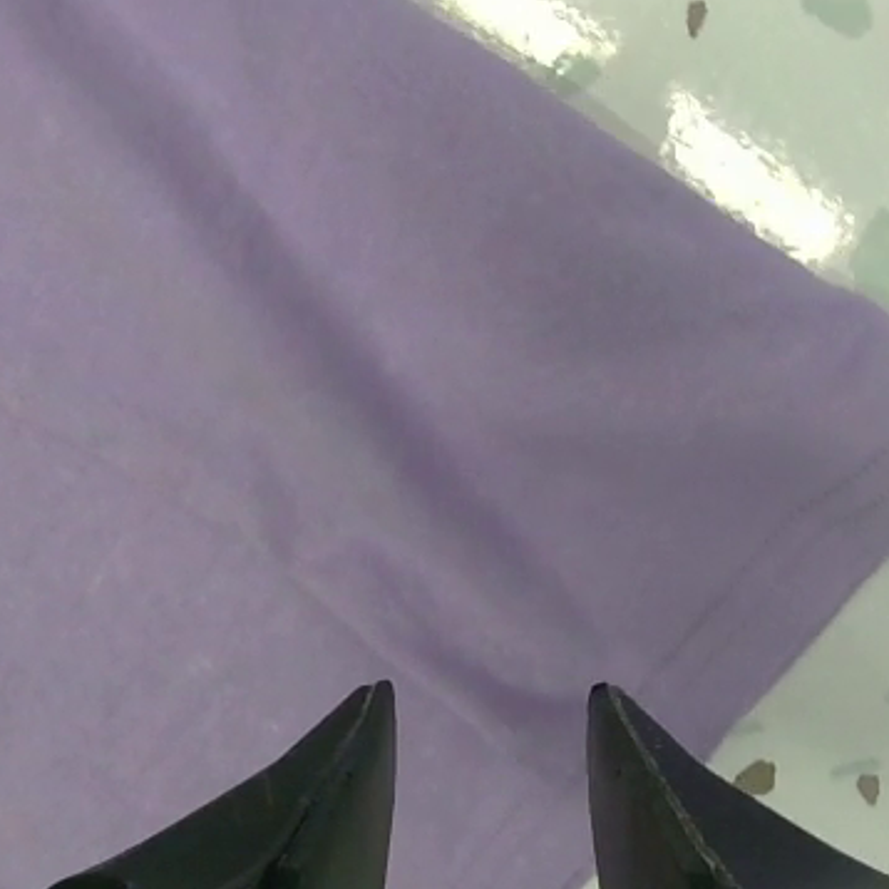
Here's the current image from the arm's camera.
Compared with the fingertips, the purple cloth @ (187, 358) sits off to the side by 2 inches left.
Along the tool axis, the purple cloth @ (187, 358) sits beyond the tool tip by 3 inches.
